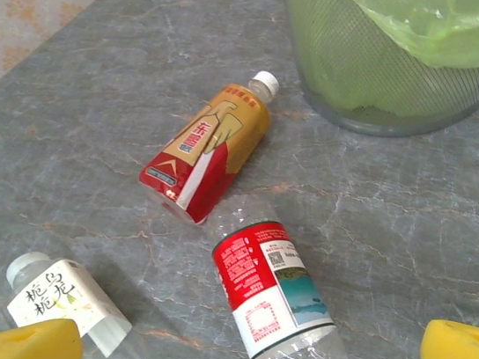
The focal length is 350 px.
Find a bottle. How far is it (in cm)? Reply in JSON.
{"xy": [291, 337], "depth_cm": 22.6}
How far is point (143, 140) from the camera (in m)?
0.43
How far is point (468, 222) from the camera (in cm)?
29.8
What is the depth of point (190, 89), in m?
0.46
